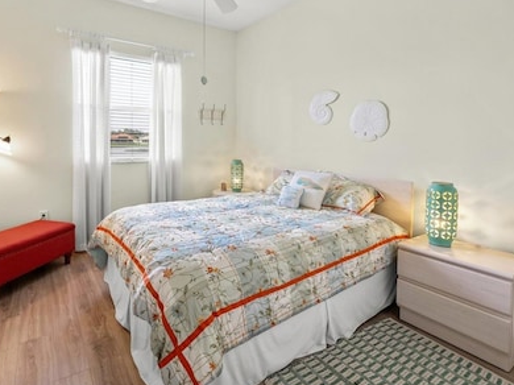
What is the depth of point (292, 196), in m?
2.850
